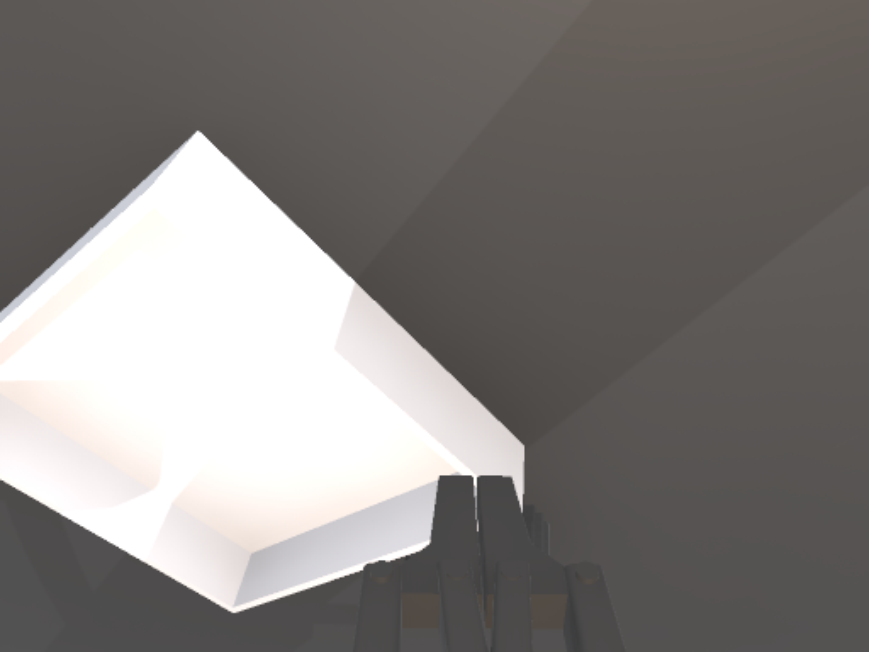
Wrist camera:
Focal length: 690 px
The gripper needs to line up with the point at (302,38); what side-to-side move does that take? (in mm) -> 36 mm left.
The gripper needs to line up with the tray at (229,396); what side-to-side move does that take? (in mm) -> 71 mm left.
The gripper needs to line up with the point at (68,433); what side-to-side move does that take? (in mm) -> 132 mm left.
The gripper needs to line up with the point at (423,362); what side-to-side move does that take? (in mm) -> 13 mm left.
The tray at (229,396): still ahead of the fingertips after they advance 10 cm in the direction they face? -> No.
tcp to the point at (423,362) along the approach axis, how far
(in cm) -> Around 3 cm.
